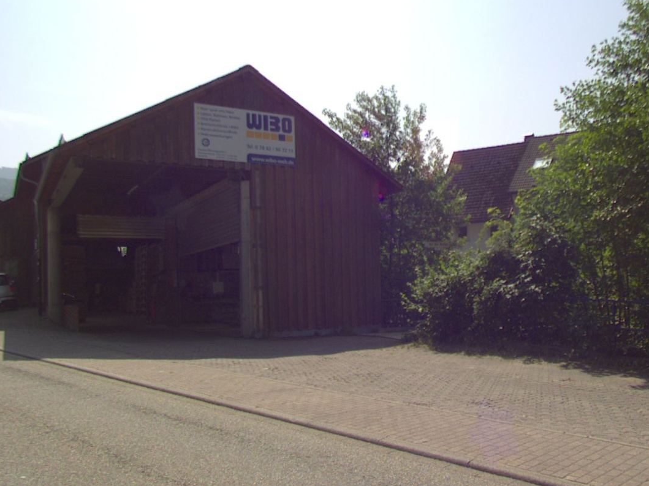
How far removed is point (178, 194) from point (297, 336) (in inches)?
293

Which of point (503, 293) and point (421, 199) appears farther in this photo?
point (421, 199)

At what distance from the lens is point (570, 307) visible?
12524 mm

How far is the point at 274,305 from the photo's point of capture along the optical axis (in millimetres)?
18175

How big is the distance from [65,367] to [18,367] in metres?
0.82

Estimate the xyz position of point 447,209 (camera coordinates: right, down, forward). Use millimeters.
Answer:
(4560, -1229, 22339)

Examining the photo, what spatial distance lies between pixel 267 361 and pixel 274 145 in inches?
336

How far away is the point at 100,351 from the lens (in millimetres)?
13480

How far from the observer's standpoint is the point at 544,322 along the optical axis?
40.1ft

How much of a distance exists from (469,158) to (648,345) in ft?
117

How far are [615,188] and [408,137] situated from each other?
1145cm

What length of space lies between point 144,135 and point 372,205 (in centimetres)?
727

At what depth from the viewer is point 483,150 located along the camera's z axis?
148ft

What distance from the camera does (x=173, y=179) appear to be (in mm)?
19379

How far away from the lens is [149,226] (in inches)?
1014

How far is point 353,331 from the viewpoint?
1901 centimetres

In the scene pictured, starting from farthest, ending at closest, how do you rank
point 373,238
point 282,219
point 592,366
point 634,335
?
point 373,238 → point 282,219 → point 634,335 → point 592,366

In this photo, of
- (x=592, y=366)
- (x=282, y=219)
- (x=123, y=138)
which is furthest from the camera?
(x=282, y=219)

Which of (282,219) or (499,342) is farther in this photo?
(282,219)

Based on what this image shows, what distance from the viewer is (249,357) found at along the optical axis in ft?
42.5

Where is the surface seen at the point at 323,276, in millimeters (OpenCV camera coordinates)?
(-3, 1008, 18971)

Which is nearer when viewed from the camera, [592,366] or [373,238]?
[592,366]

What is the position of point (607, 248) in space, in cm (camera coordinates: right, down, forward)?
(561, 10, 1160)
